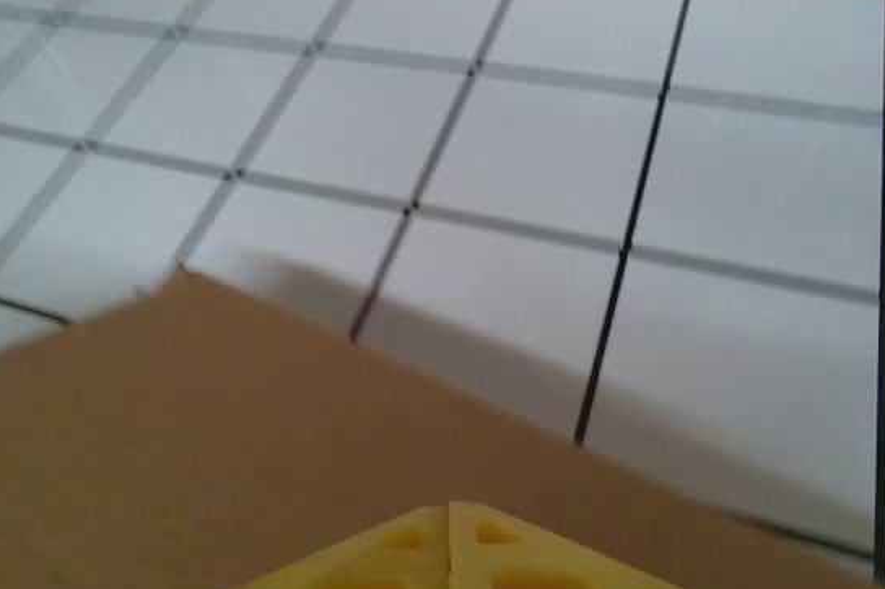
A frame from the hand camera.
Distance from the end of the fingers to the cardboard seen at [152, 456], please. No need to be exact.

129 millimetres

